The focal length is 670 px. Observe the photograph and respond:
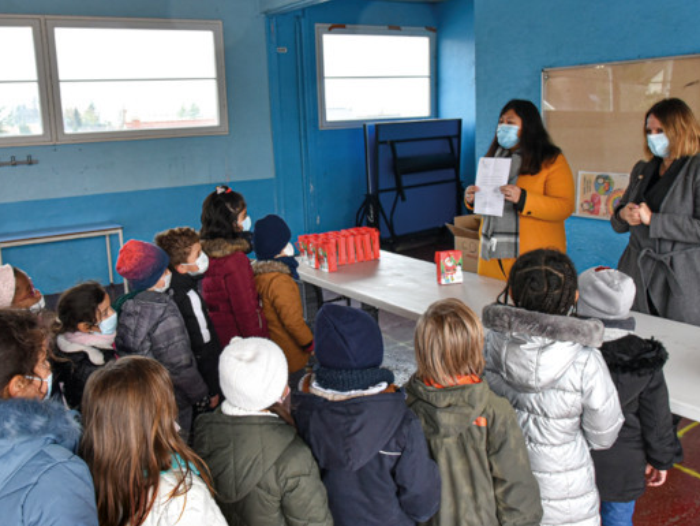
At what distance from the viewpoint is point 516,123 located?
3.12 metres

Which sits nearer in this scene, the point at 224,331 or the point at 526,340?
the point at 526,340

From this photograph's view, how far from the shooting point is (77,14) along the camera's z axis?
5.98m

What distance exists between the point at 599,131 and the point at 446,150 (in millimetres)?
3850

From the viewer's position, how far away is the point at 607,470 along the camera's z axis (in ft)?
6.21

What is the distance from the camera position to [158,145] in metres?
6.57

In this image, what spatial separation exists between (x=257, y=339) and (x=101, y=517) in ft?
1.64

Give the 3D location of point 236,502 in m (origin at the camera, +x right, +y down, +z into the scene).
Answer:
(-0.25, 0.53, 1.52)

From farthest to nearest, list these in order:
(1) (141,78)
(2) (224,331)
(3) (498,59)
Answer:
(1) (141,78) > (3) (498,59) > (2) (224,331)

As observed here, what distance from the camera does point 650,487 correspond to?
2.75 meters

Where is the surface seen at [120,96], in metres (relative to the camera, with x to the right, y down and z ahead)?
(-2.22, -1.61, 6.40)

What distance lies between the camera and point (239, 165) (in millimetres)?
7032

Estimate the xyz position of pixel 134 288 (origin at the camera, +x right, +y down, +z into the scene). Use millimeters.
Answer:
(-755, 90, 2332)

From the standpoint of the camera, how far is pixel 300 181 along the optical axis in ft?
24.7

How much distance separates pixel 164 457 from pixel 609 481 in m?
1.22

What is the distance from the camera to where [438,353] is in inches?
64.5

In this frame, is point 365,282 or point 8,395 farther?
point 365,282

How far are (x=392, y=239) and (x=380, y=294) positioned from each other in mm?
4694

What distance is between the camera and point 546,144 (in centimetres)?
313

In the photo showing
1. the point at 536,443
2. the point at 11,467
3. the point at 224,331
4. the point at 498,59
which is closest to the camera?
the point at 11,467

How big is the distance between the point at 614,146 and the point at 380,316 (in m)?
2.17

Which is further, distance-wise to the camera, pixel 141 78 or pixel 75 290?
pixel 141 78

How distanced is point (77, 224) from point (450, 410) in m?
5.46
